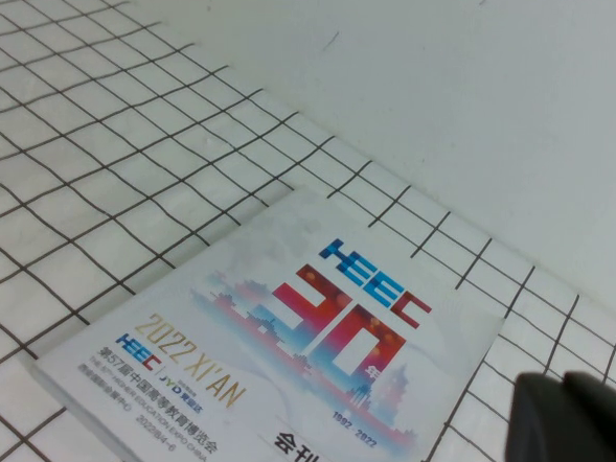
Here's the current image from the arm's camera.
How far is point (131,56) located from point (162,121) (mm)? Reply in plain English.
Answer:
About 101 millimetres, straight-line.
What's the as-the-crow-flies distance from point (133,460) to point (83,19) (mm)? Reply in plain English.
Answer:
It's about 477 millimetres.
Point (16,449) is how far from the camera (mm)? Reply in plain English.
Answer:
About 342 millimetres from the camera.
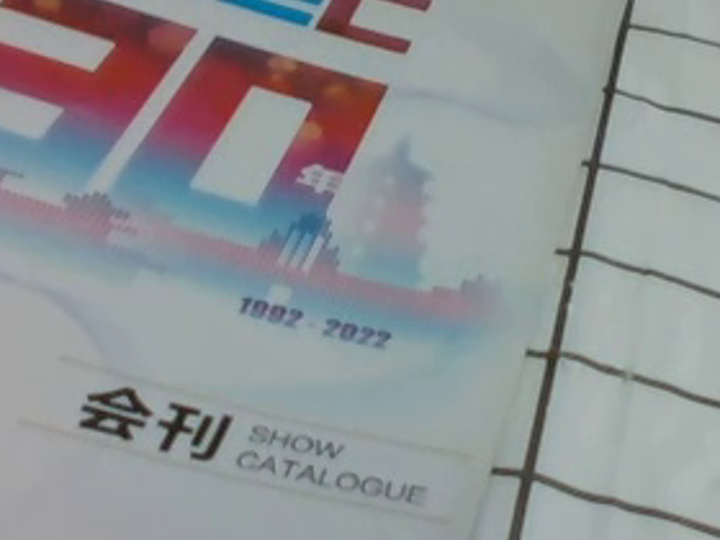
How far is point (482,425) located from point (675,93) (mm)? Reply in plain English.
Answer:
About 154 millimetres, straight-line.
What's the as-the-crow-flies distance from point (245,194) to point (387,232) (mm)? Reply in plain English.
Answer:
It's about 34 millimetres.
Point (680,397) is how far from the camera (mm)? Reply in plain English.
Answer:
About 341 millimetres from the camera.
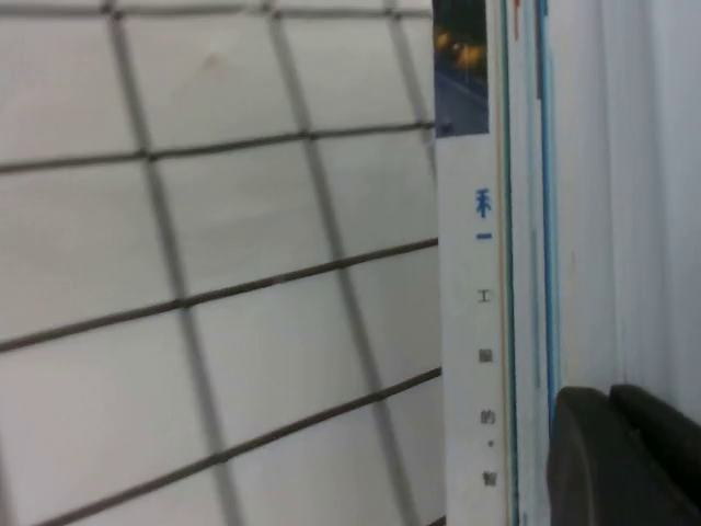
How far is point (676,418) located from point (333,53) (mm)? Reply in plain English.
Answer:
About 218 millimetres, straight-line.
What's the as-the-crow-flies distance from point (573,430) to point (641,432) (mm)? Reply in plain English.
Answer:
It's about 9 millimetres.
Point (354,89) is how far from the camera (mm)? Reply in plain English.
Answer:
About 278 millimetres from the camera.
